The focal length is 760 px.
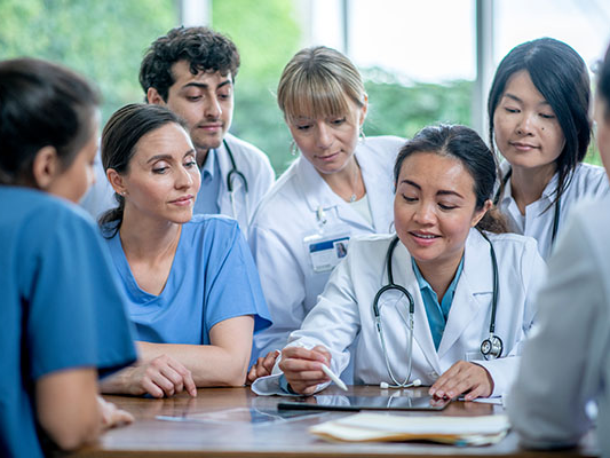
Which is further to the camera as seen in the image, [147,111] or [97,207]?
[97,207]

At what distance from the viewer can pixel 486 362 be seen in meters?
1.73

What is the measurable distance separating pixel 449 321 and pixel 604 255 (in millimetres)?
871

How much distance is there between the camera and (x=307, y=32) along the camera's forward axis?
17.2 feet

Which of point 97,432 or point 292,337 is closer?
point 97,432

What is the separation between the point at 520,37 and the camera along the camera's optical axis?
4199 mm

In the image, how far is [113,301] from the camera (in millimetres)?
1270

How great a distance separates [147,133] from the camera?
2.11 meters

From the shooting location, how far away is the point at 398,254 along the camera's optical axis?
6.64 ft

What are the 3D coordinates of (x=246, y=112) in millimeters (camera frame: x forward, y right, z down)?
(5247, -405, -805)

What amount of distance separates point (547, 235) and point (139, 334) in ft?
4.07

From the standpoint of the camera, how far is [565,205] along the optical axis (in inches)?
90.9

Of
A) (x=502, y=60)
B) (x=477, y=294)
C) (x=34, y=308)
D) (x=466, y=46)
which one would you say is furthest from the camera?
(x=466, y=46)

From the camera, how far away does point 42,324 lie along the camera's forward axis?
3.80 ft

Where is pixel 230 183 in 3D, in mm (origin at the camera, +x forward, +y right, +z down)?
(2765, -272, -165)

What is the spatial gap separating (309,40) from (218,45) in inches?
105

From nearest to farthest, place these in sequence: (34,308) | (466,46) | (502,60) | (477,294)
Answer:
(34,308)
(477,294)
(502,60)
(466,46)

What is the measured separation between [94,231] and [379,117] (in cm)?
368

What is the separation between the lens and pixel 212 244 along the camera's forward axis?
214 centimetres

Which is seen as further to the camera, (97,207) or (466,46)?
(466,46)

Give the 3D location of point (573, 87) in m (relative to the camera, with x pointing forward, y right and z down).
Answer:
(2.24, 0.79, -0.41)

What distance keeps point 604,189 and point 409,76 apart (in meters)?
2.53

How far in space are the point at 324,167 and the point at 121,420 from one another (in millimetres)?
1283
